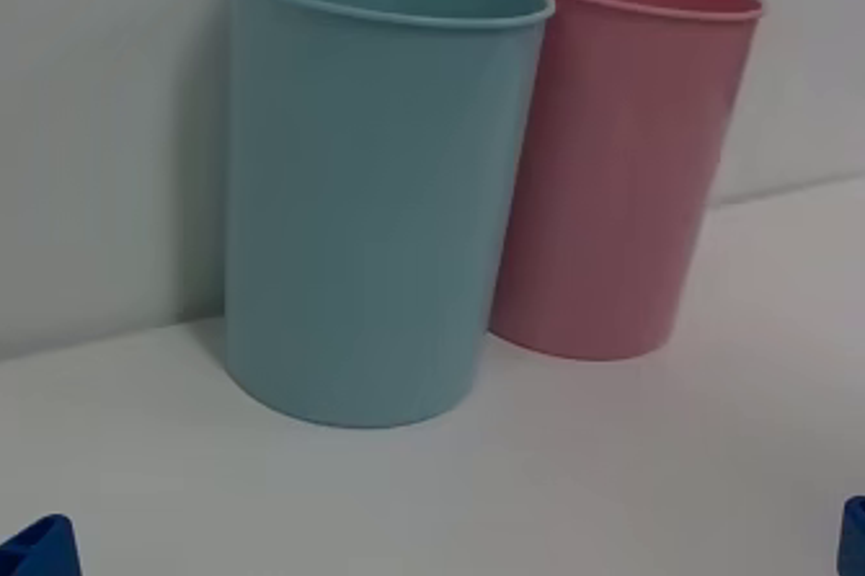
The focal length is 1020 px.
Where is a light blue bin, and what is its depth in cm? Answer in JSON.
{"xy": [375, 145], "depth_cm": 46.8}
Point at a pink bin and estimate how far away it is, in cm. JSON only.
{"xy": [633, 99], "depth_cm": 55.9}
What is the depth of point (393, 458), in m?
0.520
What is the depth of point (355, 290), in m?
0.502
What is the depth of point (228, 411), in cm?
54.0
